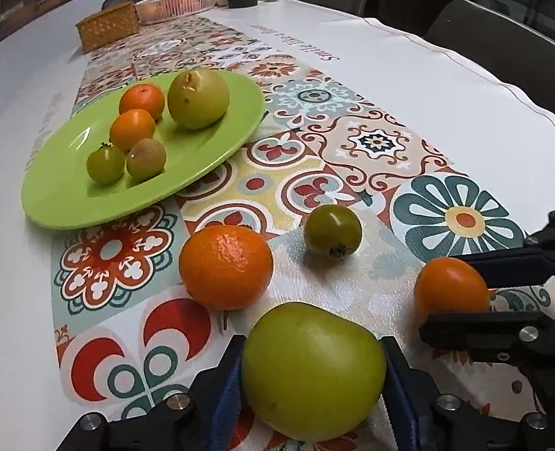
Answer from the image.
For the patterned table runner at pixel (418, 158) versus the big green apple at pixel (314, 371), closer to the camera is the big green apple.
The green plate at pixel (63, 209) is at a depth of 17.7 cm.
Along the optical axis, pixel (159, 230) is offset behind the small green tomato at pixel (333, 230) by 3.8 cm.
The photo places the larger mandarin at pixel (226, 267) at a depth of 11.9 cm.
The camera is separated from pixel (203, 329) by 13.5 cm.
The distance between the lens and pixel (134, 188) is 18.2 cm.
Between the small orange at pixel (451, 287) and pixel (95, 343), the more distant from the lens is pixel (95, 343).
